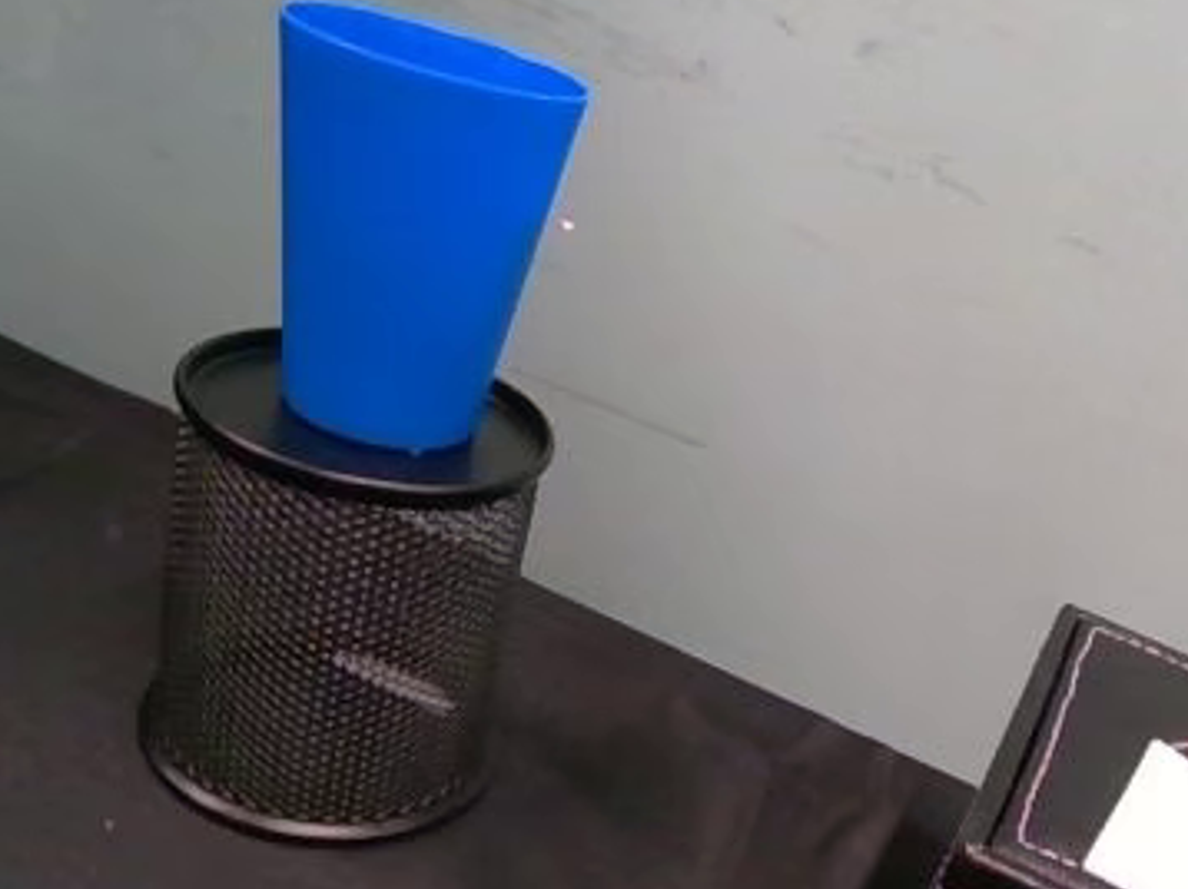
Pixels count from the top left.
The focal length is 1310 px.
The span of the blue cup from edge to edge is 5.1 cm.
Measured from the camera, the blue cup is 24.8 cm away.
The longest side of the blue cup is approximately 9.4 cm.
